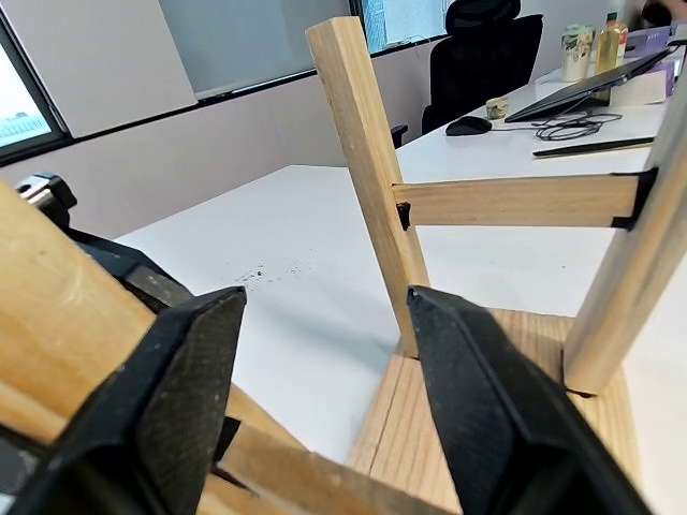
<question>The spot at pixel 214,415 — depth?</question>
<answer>0.079 metres</answer>
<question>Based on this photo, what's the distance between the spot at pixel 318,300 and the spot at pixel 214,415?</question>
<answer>0.235 metres</answer>
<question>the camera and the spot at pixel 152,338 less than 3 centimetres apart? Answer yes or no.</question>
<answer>No</answer>
